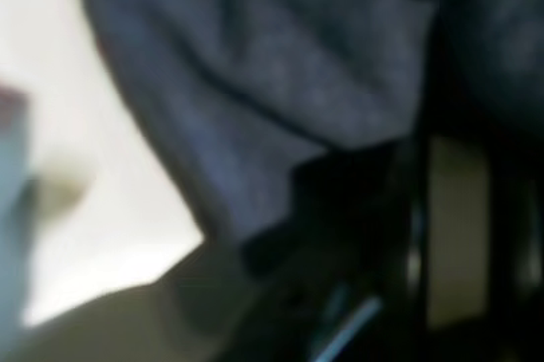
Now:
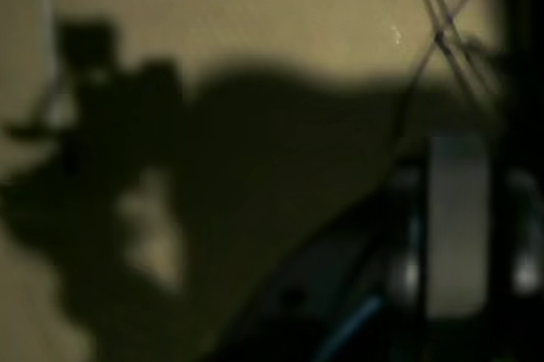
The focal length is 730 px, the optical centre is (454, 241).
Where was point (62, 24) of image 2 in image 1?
out of view
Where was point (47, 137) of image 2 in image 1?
out of view
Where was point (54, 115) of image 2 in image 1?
out of view
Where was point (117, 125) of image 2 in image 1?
out of view
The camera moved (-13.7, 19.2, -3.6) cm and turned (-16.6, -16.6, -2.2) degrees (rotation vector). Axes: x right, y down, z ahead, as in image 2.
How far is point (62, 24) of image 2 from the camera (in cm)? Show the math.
Same point in image 1: out of view, so can't triangulate
Depth: about 65.4 cm
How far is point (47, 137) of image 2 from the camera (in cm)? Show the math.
Same point in image 1: out of view, so can't triangulate
Depth: about 67.0 cm
